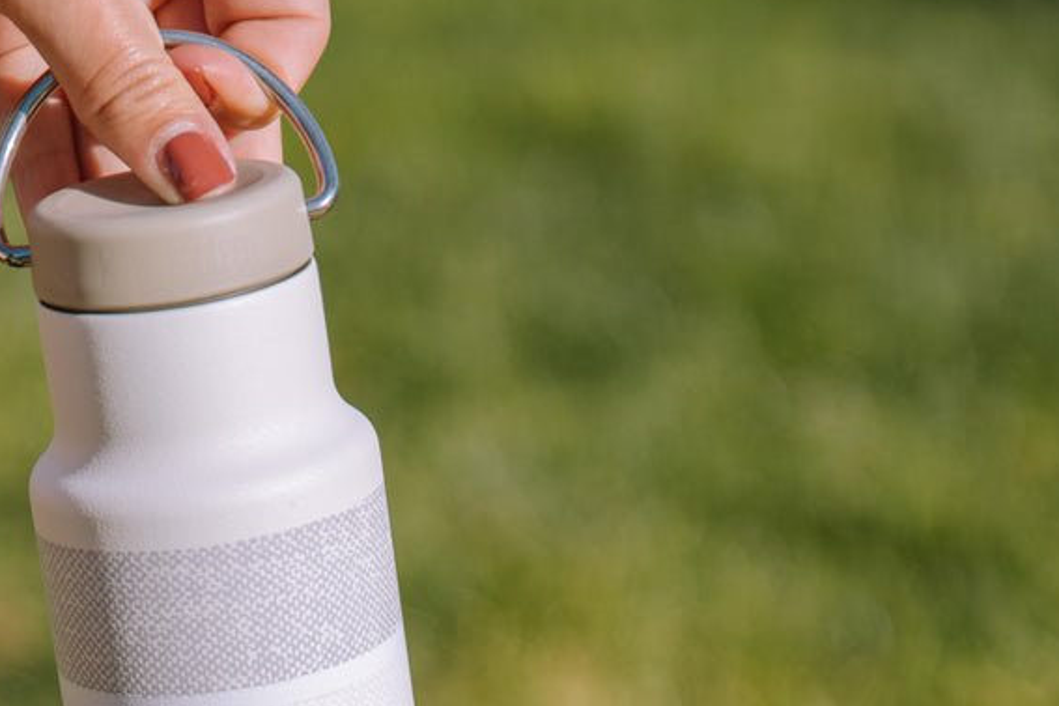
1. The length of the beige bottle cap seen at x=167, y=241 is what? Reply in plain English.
I'd say 5.4 cm.
